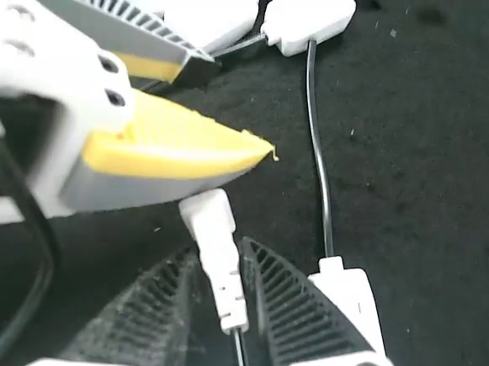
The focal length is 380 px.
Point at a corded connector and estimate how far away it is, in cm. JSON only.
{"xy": [294, 21], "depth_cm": 21.5}
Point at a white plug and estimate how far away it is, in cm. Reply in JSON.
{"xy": [346, 286], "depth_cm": 17.5}
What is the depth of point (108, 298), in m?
0.184
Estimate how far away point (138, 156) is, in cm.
7.3
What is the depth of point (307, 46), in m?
0.228
